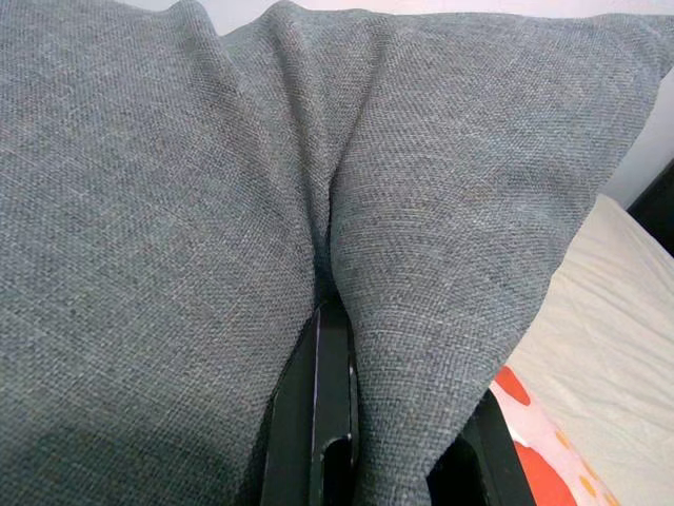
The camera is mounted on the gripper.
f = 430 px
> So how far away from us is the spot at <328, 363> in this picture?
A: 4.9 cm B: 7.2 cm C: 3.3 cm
B: 7.2 cm
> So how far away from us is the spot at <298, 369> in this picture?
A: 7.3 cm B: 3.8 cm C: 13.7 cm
A: 7.3 cm
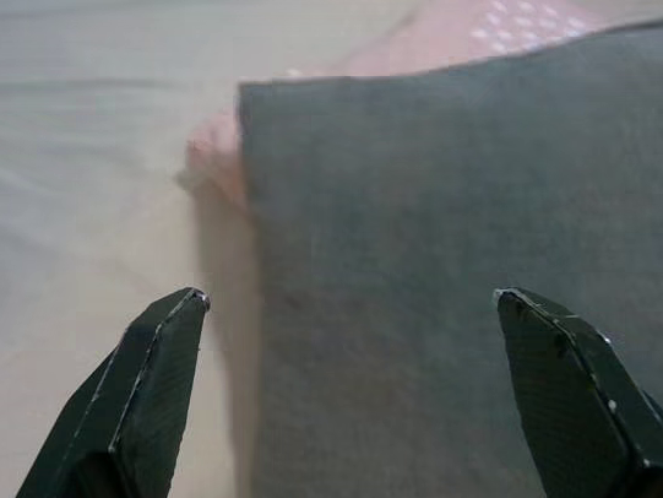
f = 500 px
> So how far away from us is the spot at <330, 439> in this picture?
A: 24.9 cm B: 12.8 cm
A: 24.9 cm
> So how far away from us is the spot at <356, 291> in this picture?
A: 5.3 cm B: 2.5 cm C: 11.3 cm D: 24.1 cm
D: 24.1 cm
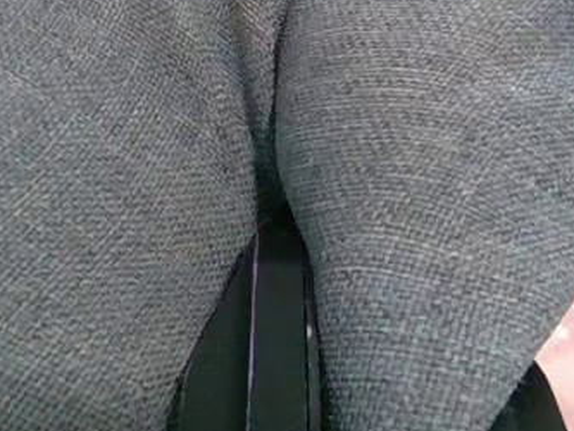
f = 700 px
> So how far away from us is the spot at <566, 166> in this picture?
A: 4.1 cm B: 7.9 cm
B: 7.9 cm
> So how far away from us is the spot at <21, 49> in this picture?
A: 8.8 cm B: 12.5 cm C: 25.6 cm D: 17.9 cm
A: 8.8 cm
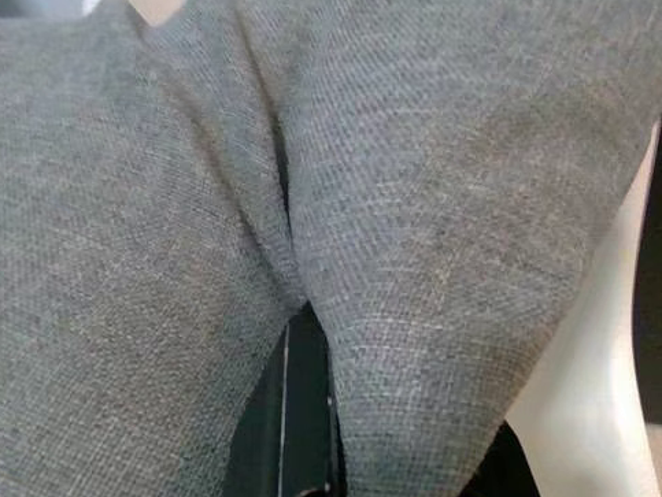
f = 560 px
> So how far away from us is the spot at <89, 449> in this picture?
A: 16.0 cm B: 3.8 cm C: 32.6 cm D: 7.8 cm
D: 7.8 cm
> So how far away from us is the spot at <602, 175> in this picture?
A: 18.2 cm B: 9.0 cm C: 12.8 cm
B: 9.0 cm
